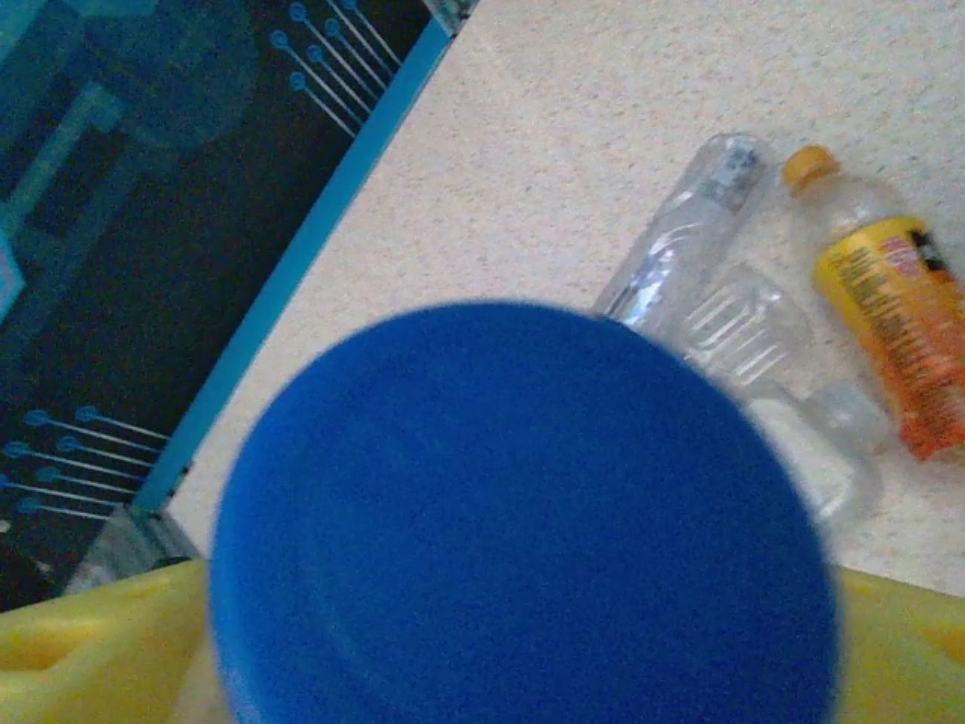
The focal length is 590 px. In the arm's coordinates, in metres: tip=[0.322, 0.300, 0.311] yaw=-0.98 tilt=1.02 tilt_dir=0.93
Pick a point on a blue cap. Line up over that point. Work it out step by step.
Blue cap: pixel (520, 528)
Where the gripper would land: (493, 587)
Error right in the image ≈ 0.021 m
Error up in the image ≈ 0.000 m
Image right, in the arm's axes = (cos(yaw), sin(yaw)) = (cos(-0.98), sin(-0.98)) = (0.557, -0.830)
Image up, in the arm's axes = (-sin(yaw), cos(yaw)) = (0.830, 0.557)
Move = error right × image right + error up × image up = 0.021 × (0.557, -0.830) + 0.000 × (0.830, 0.557) = (0.012, -0.017) m
Target = tip + move = (0.322, 0.300) + (0.012, -0.017) = (0.334, 0.283) m
Length of the move = √(0.012² + (-0.017)²) = 0.021 m
Lined up already (within 0.02 m)? 0.021 ≥ 0.02, so no
